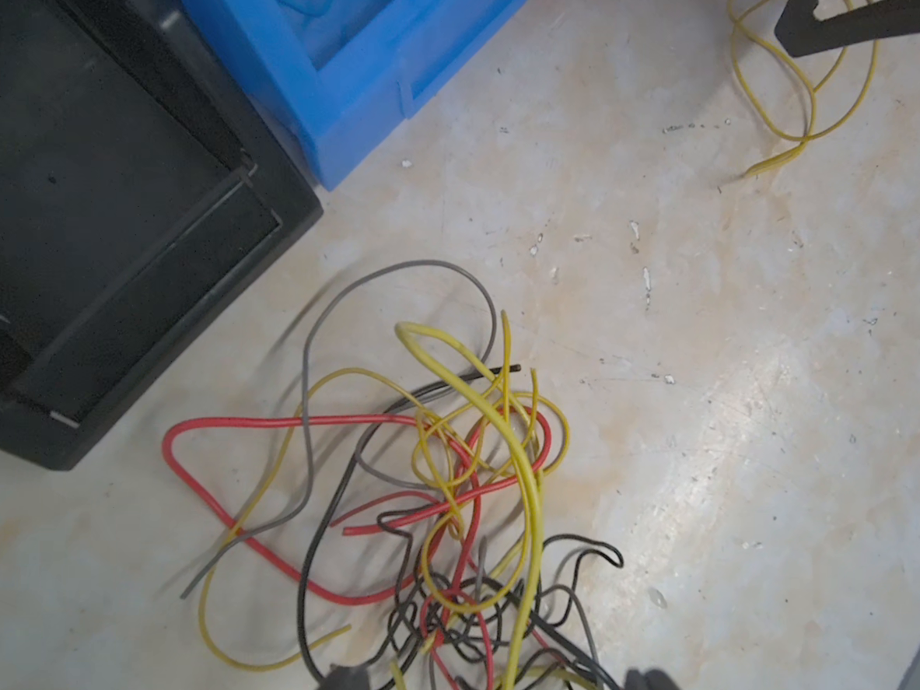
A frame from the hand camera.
In the wrist-mounted camera's frame, is an up or a down shift needed to point at the black plastic bin near <10, 187>?
up
Tell me the along-axis distance from the gripper's tips to the black plastic bin near <10, 187>. Give it in centimetres. Leave out the unit.
14.3
Tell me which way, left or right, the TCP should go for the black plastic bin near <10, 187>.
left
